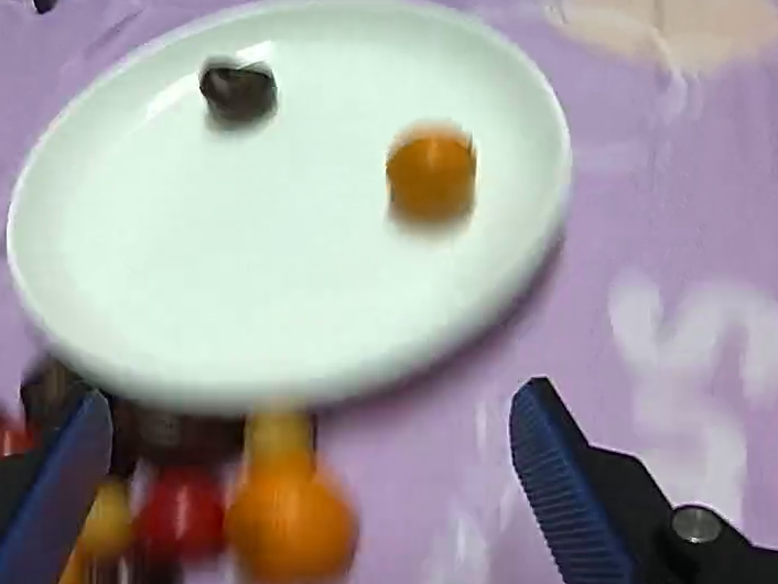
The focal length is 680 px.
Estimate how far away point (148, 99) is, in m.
0.368
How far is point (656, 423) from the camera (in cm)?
20.3
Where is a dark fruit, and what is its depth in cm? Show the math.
Location: (239, 89)
Edges: (200, 93), (276, 88)
Apparent size = sqrt((276 - 200)**2 + (93 - 88)**2) = 76 px
Physical size ~ 4.0 cm
Depth = focal length * physical size / apparent size = 680 * 4.0 / 76 = 35.8 cm
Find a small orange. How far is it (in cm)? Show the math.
Location: (432, 172)
Edges: (431, 126), (431, 228)
Apparent size = 228 - 126 = 102 px
Physical size ~ 4.2 cm
Depth = focal length * physical size / apparent size = 680 * 4.2 / 102 = 28.0 cm
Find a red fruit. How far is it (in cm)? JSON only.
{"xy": [179, 514], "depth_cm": 19.1}
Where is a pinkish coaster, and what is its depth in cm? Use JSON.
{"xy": [667, 15], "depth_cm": 37.1}
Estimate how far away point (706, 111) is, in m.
0.304
